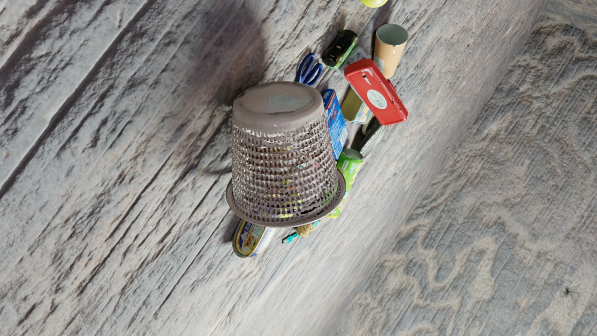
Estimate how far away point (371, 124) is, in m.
1.318
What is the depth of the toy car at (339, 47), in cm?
89.7
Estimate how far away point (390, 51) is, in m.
1.033
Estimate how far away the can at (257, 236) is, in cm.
98.5
